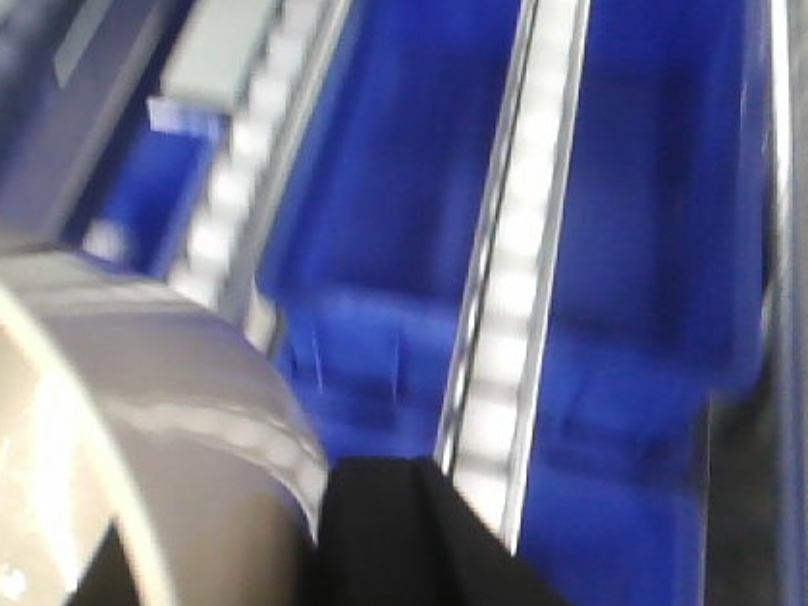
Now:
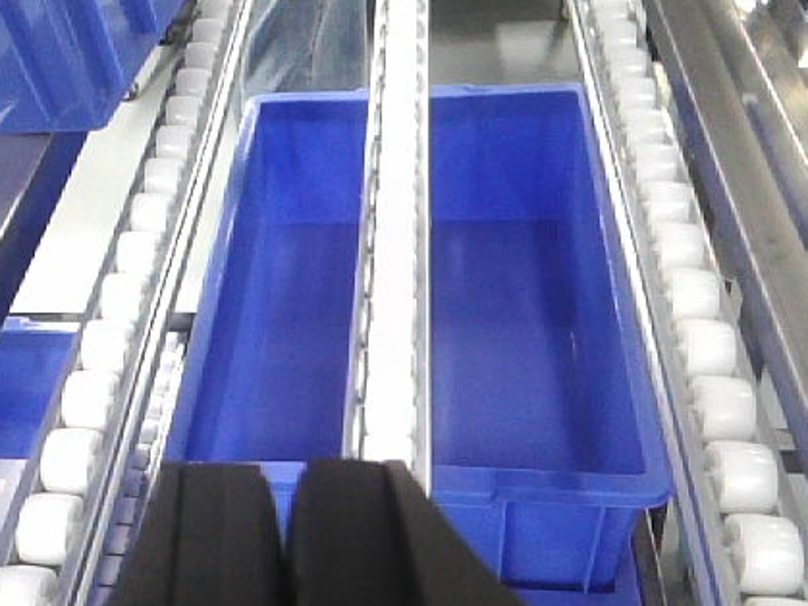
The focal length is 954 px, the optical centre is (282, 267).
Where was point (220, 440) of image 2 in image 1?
[310, 260]
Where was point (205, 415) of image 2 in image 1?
[300, 237]
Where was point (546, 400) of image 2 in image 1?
[639, 268]
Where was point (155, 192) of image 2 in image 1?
[298, 28]
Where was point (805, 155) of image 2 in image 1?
out of view
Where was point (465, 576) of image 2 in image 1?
on the gripper
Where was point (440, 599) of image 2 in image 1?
on the gripper
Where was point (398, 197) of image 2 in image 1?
[553, 75]
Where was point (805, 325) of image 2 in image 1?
out of view
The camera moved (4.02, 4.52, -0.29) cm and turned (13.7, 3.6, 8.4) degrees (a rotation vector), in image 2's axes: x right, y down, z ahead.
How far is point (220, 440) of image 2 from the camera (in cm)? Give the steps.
Match in image 1: (310, 260)
Lens distortion: small
With the camera's turn undone = (310, 260) rotated by (-13.7, -3.6, -8.4) degrees = (266, 492)
Parallax in y = 492 − 440 = 52 px
Pixels from centre = 492 − 267 = 225 px
Depth = (focal length × move down − pixels from centre × move ahead) ÷ parallax = (954 × 4.52 − 225 × (-0.29)) ÷ 52 = (4312.08 − (-65.25)) ÷ 52 = 4377.33 ÷ 52 = 84.2 cm
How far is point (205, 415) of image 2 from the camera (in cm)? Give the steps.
Match in image 1: (300, 237)
Lens distortion: small
With the camera's turn undone = (300, 237) rotated by (-13.7, -3.6, -8.4) degrees = (252, 469)
Parallax in y = 469 − 415 = 54 px
Pixels from centre = 469 − 267 = 202 px
Depth = (focal length × move down − pixels from centre × move ahead) ÷ parallax = (954 × 4.52 − 202 × (-0.29)) ÷ 54 = (4312.08 − (-58.58)) ÷ 54 = 4370.66 ÷ 54 = 80.9 cm
